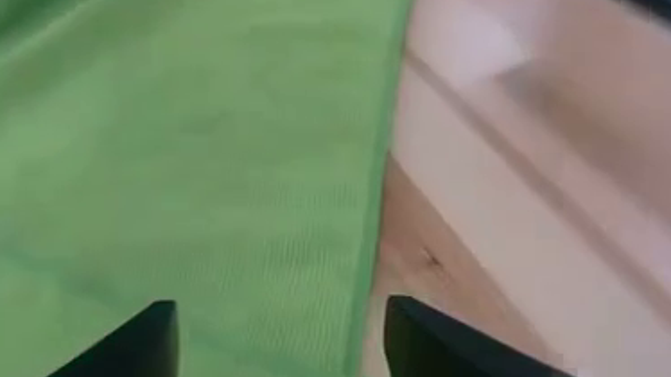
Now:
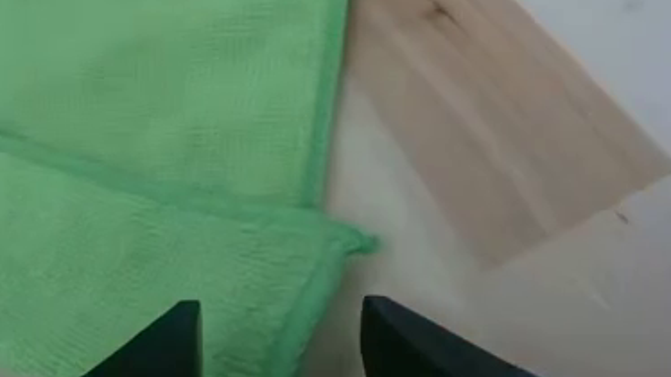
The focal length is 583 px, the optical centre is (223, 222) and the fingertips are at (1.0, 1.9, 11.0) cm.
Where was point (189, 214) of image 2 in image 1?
[255, 370]
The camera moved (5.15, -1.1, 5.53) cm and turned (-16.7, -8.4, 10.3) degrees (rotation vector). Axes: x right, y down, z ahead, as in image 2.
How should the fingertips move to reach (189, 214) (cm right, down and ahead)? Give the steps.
In image 1: (255, 370)
Lens distortion: small
Without the rotation = (255, 370) rotated by (16.7, 8.4, -10.3) degrees = (351, 183)
Shift in x = 351 − 189 = 162 px
Pixels from centre = 351 − 223 = 128 px
Depth = (focal length × move right − pixels from centre × move ahead) / shift = (583 × 5.15 − 128 × 5.53) / 162 = (3002.45 − 707.84) / 162 = 2294.61 / 162 = 14.2 cm
Right of the camera = (x − centre x) × depth / focal length = (189 − 223) × 14.2 / 583 = -0.8 cm
Down from the camera = (y − centre y) × depth / focal length = (214 − 222) × 14.2 / 583 = -0.2 cm
Offset = (right, down, depth) − fingertips = (-0.8, -0.2, 14.2) − (1.0, 1.9, 11.0) = (-1.8, -2.1, 3.2) cm
Would closing now pinch that exact spot? no
